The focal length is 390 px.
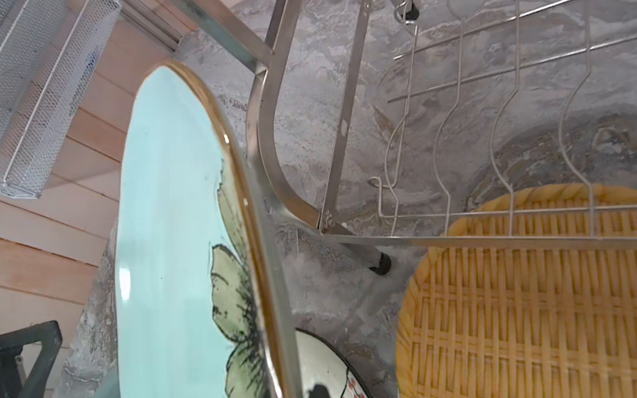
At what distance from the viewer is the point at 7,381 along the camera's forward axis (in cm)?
24.1

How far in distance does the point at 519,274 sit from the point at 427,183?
0.311 feet

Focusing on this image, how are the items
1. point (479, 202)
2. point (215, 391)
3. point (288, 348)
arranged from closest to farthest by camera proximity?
1. point (288, 348)
2. point (215, 391)
3. point (479, 202)

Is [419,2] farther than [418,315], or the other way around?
[419,2]

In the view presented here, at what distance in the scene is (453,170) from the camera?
0.964ft

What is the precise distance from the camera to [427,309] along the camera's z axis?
0.822 feet

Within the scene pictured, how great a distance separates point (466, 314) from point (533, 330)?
34mm

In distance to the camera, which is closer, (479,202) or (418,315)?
(418,315)

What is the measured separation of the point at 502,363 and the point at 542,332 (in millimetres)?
27

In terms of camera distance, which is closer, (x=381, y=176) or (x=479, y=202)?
(x=479, y=202)

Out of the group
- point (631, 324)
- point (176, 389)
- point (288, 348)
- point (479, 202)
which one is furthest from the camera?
point (479, 202)

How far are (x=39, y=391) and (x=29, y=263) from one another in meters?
0.479

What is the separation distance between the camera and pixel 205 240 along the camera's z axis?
155 millimetres

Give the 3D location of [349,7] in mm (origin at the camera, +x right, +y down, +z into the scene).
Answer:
(34, -207, 444)

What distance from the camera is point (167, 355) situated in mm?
181

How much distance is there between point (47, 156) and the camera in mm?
531

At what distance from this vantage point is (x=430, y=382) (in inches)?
9.30

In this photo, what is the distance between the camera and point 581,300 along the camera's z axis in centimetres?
21.3

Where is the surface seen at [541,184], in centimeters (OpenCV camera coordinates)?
(13.9, -0.9, 25.4)

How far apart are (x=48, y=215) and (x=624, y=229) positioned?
0.745 meters

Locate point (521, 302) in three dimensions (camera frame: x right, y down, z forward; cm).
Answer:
(11.3, 5.4, 22.7)

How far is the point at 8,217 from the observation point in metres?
0.585

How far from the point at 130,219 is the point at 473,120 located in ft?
0.809
